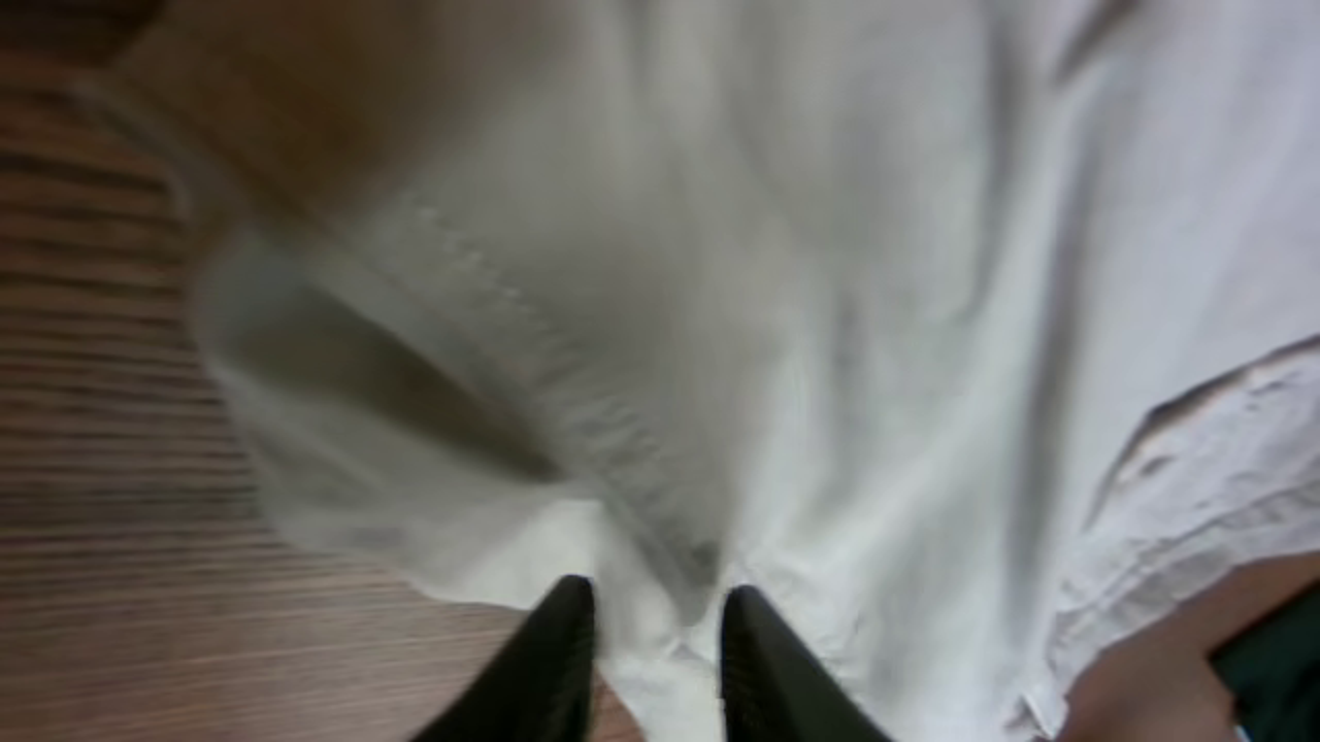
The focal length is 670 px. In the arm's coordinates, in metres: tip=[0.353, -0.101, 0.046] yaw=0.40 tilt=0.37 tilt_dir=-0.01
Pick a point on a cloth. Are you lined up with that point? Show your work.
Cloth: at (712, 295)
Going straight down, the gripper lands at: (576, 413)
Gap right in the picture ≈ 0.029 m
Gap up in the picture ≈ 0.020 m
Picture right, in the arm's axes = (cos(yaw), sin(yaw)) = (cos(0.40), sin(0.40)) = (0.921, 0.389)
Picture up, in the arm's axes = (-sin(yaw), cos(yaw)) = (-0.389, 0.921)
Move = gap right × picture right + gap up × picture up = 0.029 × (0.921, 0.389) + 0.020 × (-0.389, 0.921) = (0.019, 0.030) m
Goal = tip + move = (0.353, -0.101) + (0.019, 0.030) = (0.372, -0.071) m
Length of the move = √(0.019² + 0.030²) = 0.036 m
Lined up (within 0.02 m)? 0.036 ≥ 0.02, so no
